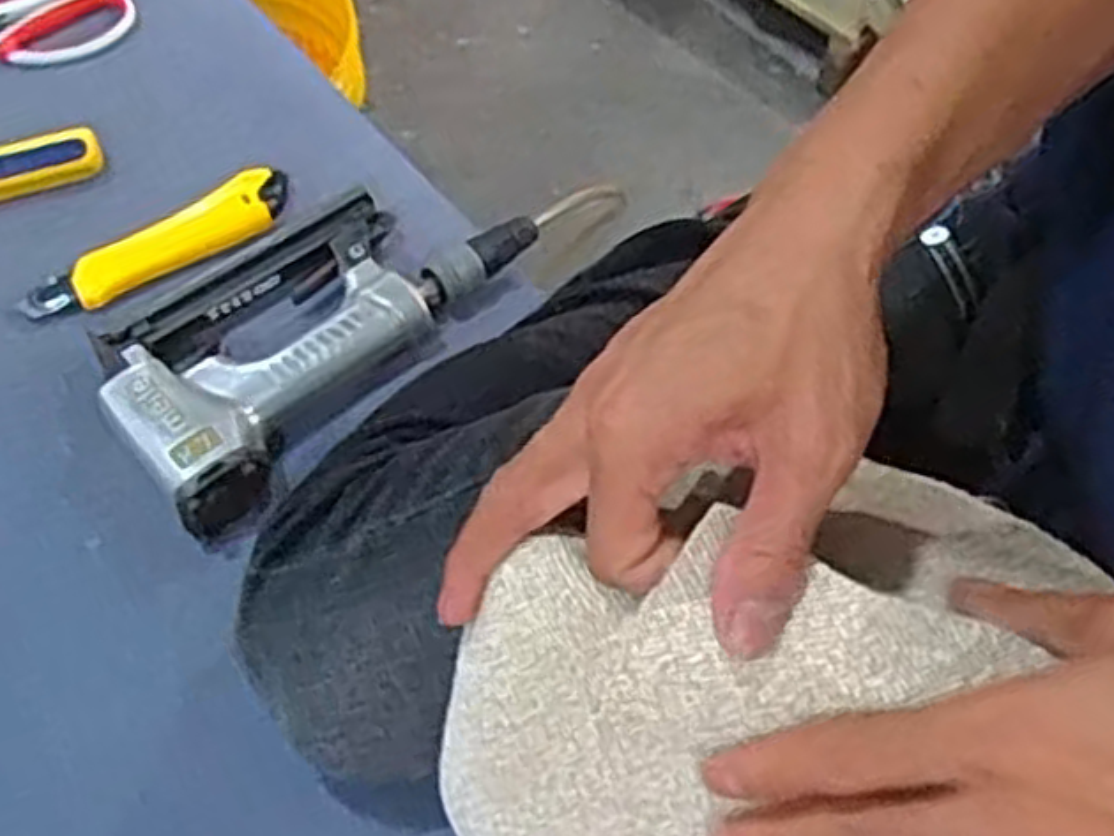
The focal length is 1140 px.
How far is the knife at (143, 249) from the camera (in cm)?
65.4
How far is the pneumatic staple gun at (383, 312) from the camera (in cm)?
61.4
